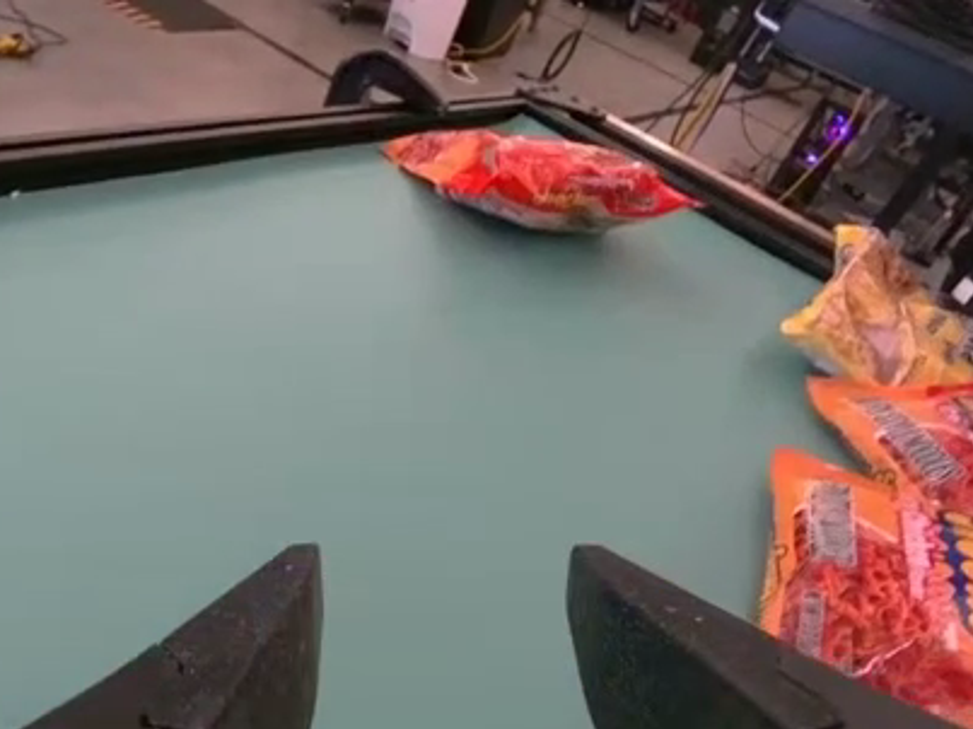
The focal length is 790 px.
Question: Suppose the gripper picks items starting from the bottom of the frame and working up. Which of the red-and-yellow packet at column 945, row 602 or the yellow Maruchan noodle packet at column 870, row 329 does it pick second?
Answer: The yellow Maruchan noodle packet.

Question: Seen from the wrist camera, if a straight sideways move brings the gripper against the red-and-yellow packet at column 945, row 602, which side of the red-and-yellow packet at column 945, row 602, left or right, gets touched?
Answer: Left.

